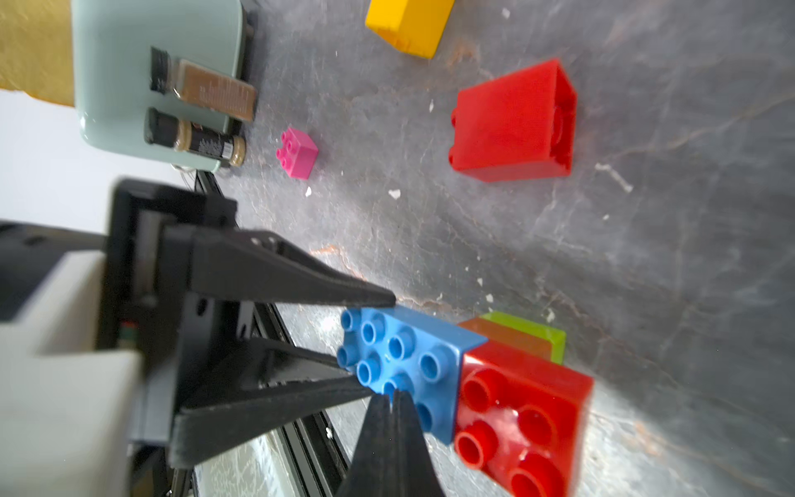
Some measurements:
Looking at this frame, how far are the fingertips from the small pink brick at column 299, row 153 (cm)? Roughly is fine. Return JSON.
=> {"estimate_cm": 22}
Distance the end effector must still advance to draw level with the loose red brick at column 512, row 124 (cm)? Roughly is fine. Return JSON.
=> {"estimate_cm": 5}
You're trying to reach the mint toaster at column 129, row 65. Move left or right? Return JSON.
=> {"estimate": "left"}
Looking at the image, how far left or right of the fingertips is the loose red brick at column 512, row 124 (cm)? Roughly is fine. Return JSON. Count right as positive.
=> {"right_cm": 4}
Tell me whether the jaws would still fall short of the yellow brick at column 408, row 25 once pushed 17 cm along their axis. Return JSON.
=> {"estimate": false}
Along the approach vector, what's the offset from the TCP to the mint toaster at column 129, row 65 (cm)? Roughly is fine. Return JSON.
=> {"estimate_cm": 29}
